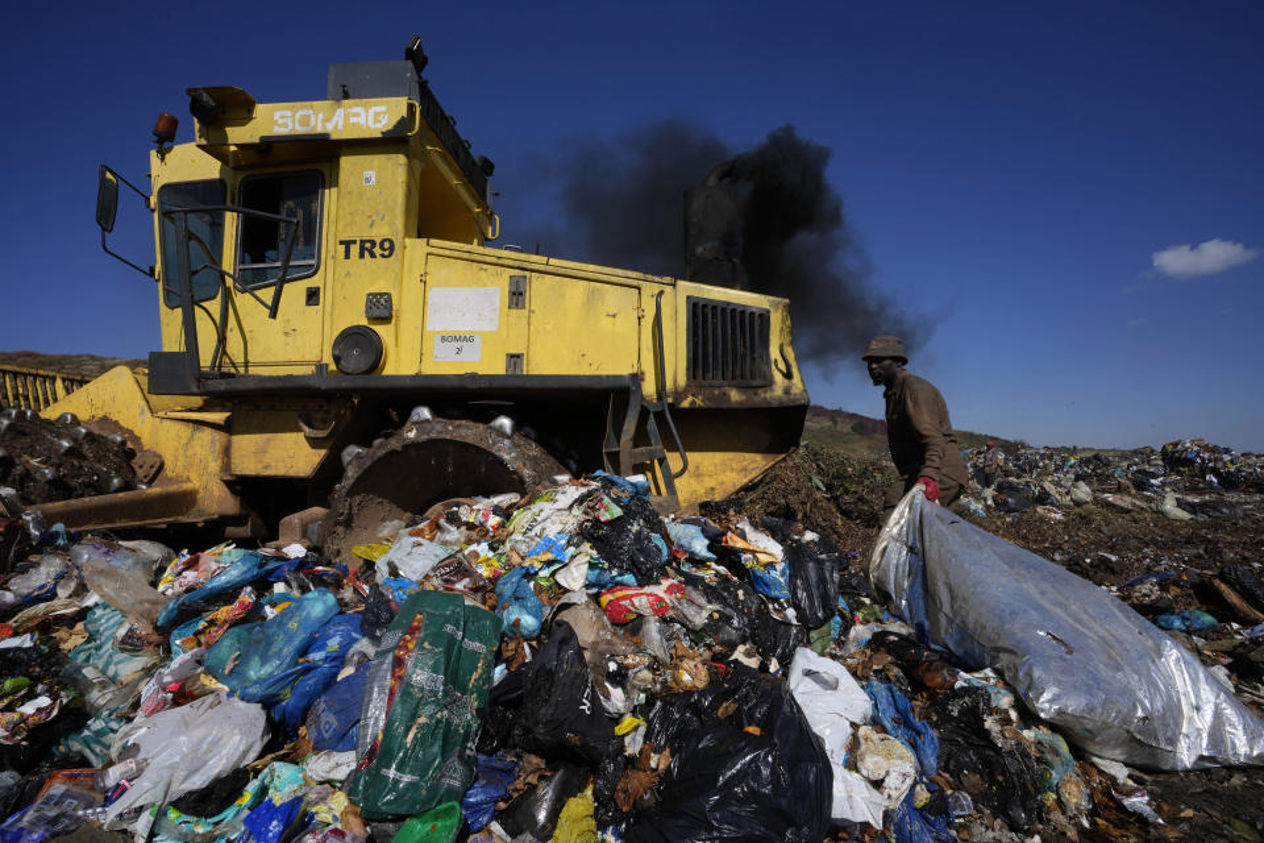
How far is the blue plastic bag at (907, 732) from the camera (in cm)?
238.7
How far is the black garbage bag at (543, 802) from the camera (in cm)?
207.6
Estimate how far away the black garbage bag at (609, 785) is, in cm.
212.7
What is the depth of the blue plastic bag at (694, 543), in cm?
334.8
